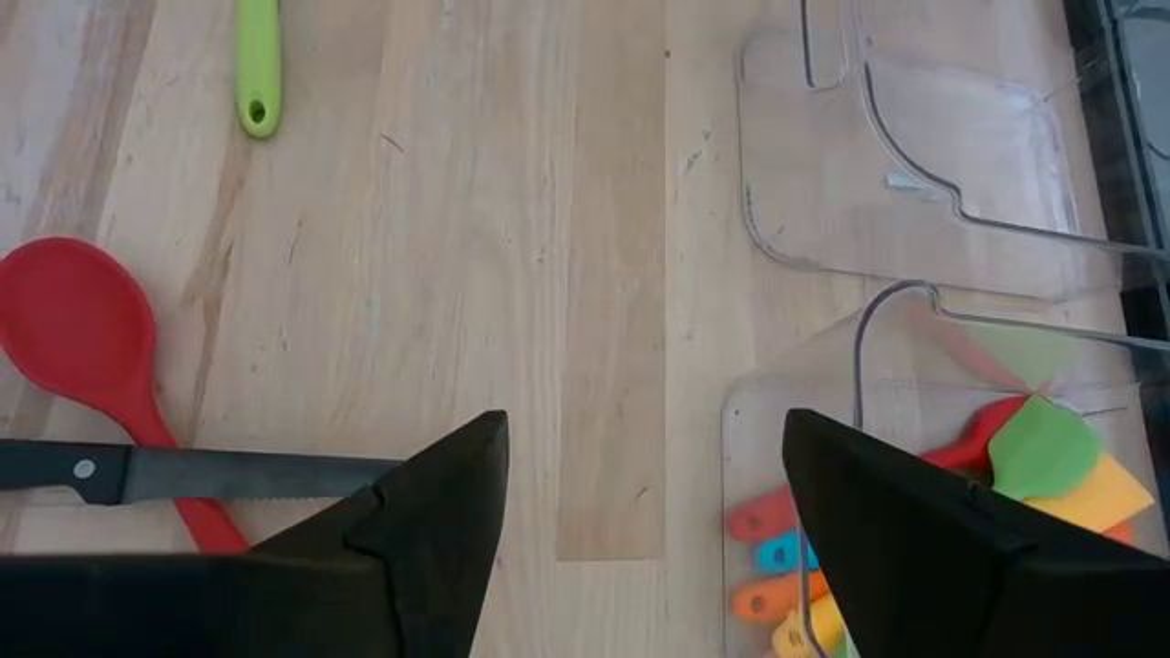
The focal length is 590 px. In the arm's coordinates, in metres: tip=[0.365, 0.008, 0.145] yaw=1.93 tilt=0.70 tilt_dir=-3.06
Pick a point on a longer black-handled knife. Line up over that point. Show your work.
Longer black-handled knife: pixel (116, 474)
Where the gripper would land: (534, 479)
Gap right in the picture ≈ -0.144 m
Gap up in the picture ≈ -0.003 m
Picture right, in the arm's axes = (cos(yaw), sin(yaw)) = (cos(1.93), sin(1.93)) = (-0.352, 0.936)
Picture up, in the arm's axes = (-sin(yaw), cos(yaw)) = (-0.936, -0.352)
Move = gap right · picture right + gap up · picture up = -0.144 · (-0.352, 0.936) + (-0.003) · (-0.936, -0.352) = (0.053, -0.134) m
New position = tip + move = (0.365, 0.008) + (0.053, -0.134) = (0.418, -0.126) m
Length of the move = √(0.053² + (-0.134)²) = 0.144 m
Lined up to begin with (within 0.02 m)? 0.144 ≥ 0.02, so no
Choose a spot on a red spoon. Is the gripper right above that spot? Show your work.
Red spoon: pixel (75, 307)
Where the gripper would land: (534, 479)
Gap right in the picture ≈ -0.169 m
Gap up in the picture ≈ 0.055 m
Picture right, in the arm's axes = (cos(yaw), sin(yaw)) = (cos(1.93), sin(1.93)) = (-0.352, 0.936)
Picture up, in the arm's axes = (-sin(yaw), cos(yaw)) = (-0.936, -0.352)
Move = gap right · picture right + gap up · picture up = -0.169 · (-0.352, 0.936) + 0.055 · (-0.936, -0.352) = (0.008, -0.178) m
New position = tip + move = (0.365, 0.008) + (0.008, -0.178) = (0.373, -0.170) m
Length of the move = √(0.008² + (-0.178)²) = 0.178 m
Lined up (within 0.02 m)? 0.178 ≥ 0.02, so no
